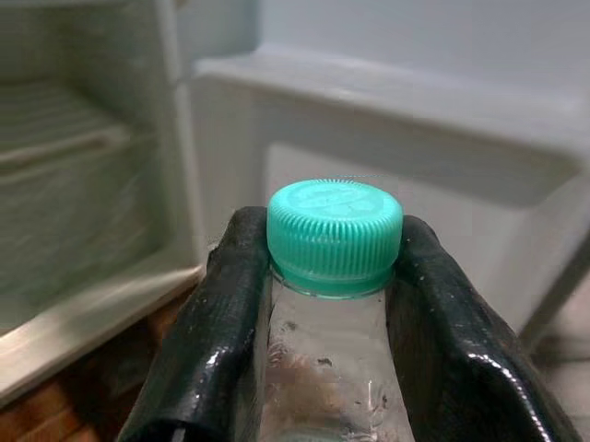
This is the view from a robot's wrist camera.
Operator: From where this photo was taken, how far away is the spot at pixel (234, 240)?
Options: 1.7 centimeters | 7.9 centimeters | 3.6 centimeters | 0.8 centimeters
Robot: 7.9 centimeters
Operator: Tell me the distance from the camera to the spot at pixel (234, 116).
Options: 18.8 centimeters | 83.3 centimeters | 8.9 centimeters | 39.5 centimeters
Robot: 39.5 centimeters
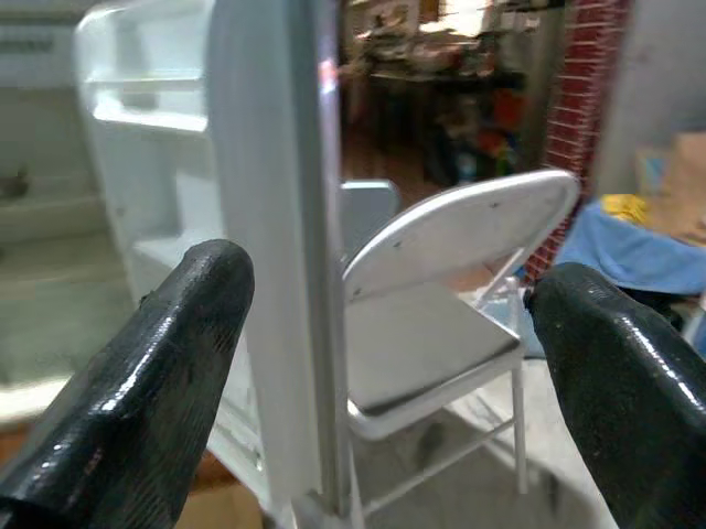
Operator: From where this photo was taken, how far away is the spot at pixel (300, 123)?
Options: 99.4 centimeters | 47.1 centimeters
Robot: 47.1 centimeters
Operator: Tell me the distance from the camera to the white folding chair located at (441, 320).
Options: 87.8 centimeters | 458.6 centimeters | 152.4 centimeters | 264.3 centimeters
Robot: 87.8 centimeters
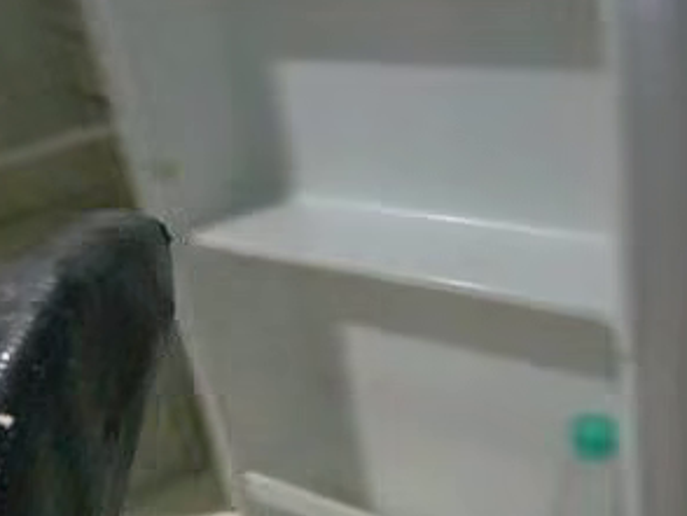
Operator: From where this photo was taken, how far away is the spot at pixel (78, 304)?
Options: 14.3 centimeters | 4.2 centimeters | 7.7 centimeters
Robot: 7.7 centimeters
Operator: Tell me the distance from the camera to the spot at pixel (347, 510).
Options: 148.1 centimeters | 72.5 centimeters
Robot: 72.5 centimeters
